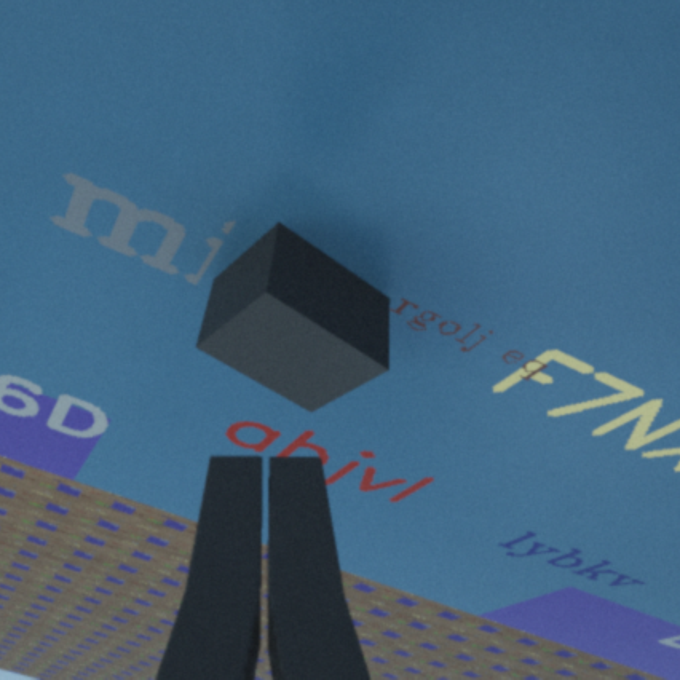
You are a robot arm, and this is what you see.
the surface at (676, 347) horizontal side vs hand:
right
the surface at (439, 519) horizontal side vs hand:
right
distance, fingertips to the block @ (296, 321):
1.4 inches
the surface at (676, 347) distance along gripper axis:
1.8 inches
